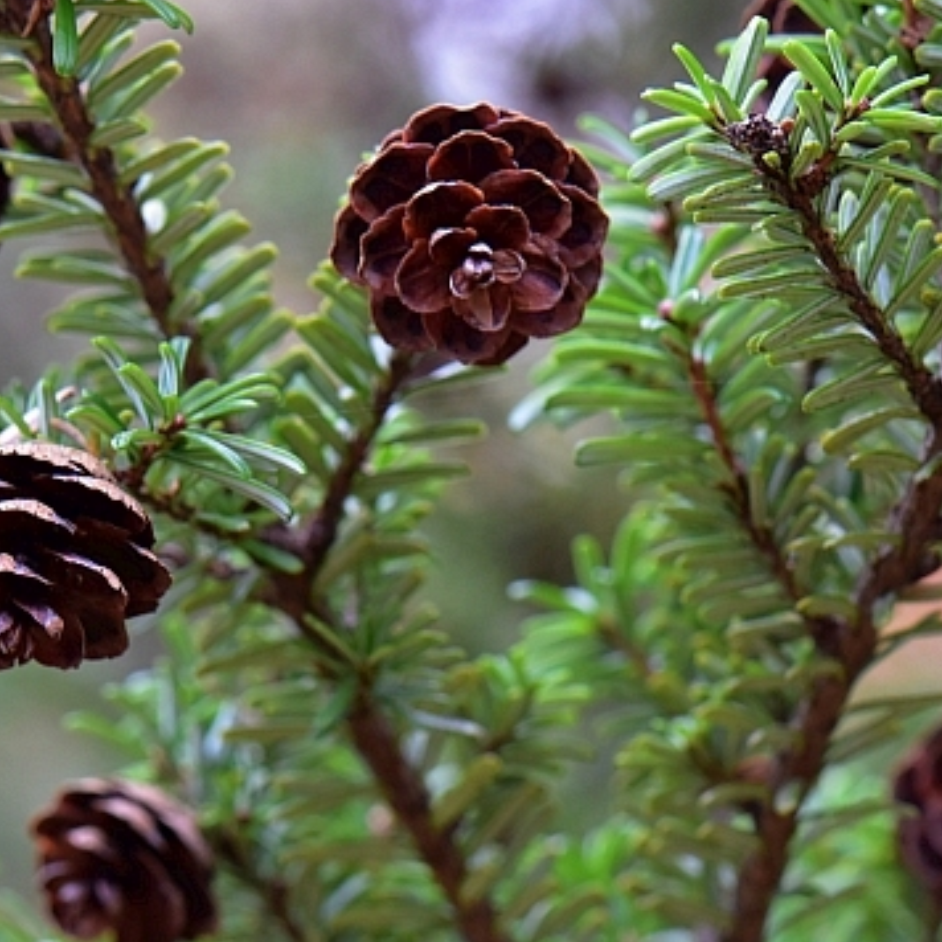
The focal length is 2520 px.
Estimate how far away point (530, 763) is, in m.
0.247
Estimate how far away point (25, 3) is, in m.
0.207
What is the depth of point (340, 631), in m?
0.228
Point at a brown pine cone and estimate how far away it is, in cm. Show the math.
Pixel: (472, 234)
Edges: (337, 234), (604, 231)
Size in the image = √((604 − 337)² + (234 − 231)²) = 267 px
Physical size ≈ 2.1 cm
Distance = focal length × physical size / size in the image = 2520 × 2.1 / 267 = 19.8 cm
